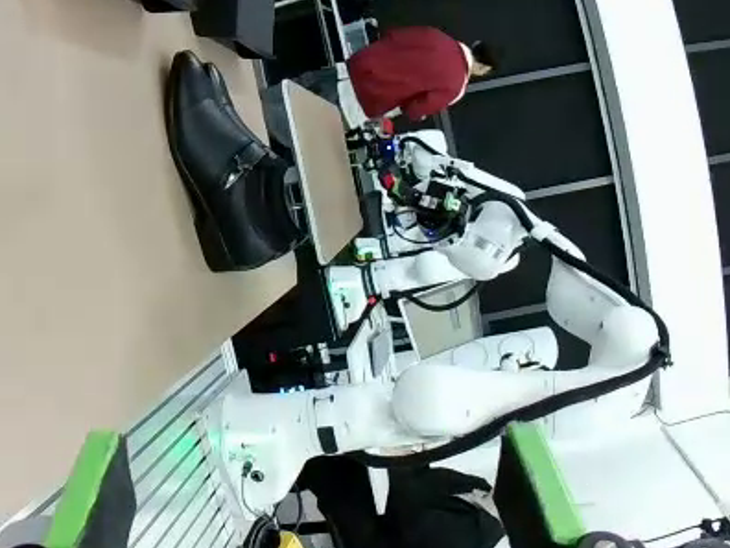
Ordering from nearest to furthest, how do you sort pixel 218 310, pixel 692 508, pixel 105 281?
pixel 105 281
pixel 218 310
pixel 692 508

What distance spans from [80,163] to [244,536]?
2.428ft

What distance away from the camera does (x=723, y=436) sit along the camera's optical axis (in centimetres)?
384.9

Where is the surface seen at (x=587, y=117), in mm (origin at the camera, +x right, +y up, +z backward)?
(1584, 1096, -4479)

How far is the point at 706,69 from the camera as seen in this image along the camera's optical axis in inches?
160.40

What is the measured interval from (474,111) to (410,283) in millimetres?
2644

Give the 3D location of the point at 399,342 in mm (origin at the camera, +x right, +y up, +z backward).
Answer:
(179, -356, -3475)

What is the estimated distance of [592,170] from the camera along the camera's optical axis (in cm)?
453.7

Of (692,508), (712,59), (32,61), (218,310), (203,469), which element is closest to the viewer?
(32,61)

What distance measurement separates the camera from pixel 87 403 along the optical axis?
468mm

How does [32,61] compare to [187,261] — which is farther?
[187,261]

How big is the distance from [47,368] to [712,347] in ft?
15.67

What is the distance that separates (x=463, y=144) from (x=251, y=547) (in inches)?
157.28

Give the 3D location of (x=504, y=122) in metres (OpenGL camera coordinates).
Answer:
(0.995, 1.064, -4.595)

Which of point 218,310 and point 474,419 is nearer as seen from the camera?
point 218,310

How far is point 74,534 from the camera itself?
107mm

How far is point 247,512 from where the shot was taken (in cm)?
102.4

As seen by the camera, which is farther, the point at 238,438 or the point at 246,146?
the point at 238,438

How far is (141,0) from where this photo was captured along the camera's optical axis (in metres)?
0.69

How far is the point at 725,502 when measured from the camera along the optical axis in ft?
10.56

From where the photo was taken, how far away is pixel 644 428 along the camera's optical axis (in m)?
4.32

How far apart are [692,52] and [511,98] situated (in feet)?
4.43

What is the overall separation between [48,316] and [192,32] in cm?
57.1
